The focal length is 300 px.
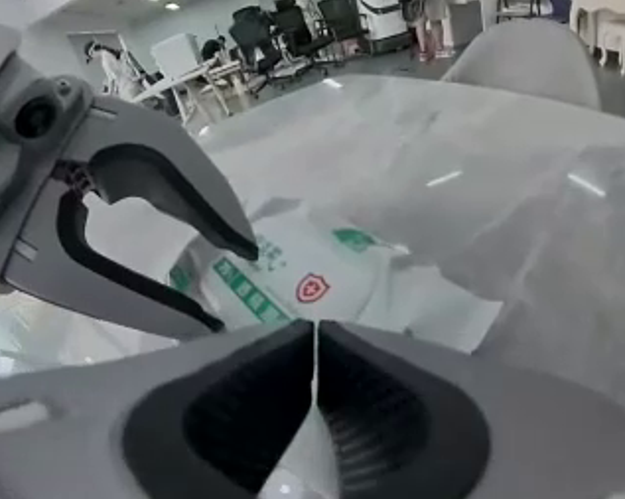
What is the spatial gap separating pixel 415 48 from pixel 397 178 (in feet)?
14.809

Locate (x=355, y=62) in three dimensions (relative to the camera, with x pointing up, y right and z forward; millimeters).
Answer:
(2738, 655, 3750)

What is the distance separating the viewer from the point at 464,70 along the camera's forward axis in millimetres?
514

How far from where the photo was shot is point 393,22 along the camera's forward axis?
330.6cm

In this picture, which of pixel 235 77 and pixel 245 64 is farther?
pixel 235 77

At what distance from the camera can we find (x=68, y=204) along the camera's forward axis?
4.62 inches

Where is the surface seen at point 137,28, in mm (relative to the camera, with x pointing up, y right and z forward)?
(4249, -3669, 4363)

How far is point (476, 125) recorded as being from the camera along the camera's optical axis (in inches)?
11.61

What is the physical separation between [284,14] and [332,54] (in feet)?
3.753

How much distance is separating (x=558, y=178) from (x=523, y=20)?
46.0 centimetres

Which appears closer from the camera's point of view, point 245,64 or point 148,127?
point 148,127

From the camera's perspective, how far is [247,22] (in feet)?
9.428

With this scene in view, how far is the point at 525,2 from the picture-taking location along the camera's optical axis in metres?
2.121

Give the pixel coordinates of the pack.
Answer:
[334, 261]

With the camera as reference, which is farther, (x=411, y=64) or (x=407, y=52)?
(x=407, y=52)

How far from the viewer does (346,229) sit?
0.194 meters

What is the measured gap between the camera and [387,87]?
1.493 feet

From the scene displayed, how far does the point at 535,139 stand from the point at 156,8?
692.9 centimetres
